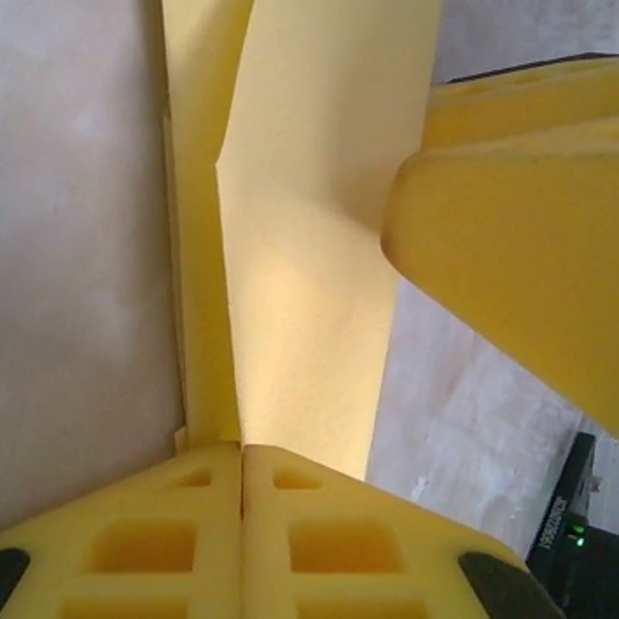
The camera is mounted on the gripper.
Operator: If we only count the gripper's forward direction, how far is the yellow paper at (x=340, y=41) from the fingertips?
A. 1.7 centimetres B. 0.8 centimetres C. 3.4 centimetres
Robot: C
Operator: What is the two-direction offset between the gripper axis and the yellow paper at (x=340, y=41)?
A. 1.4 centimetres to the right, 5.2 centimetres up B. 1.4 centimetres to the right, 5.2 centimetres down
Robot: A
